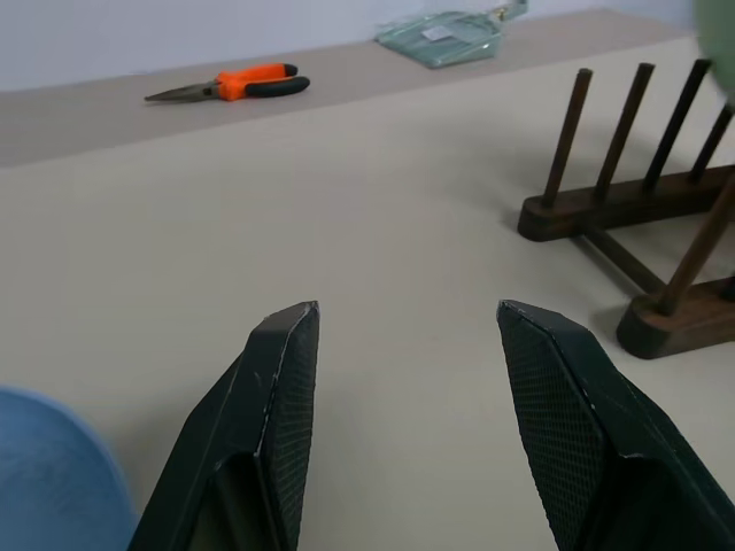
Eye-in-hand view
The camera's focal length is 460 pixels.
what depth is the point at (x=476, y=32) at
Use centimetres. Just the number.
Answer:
55.7
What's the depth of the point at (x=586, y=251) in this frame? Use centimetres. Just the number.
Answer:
25.8
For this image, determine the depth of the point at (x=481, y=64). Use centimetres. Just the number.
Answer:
53.1
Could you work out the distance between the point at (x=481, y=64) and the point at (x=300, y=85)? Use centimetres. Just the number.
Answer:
22.1
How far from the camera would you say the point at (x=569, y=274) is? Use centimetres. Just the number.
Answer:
24.2
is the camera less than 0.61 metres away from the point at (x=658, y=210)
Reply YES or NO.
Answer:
YES
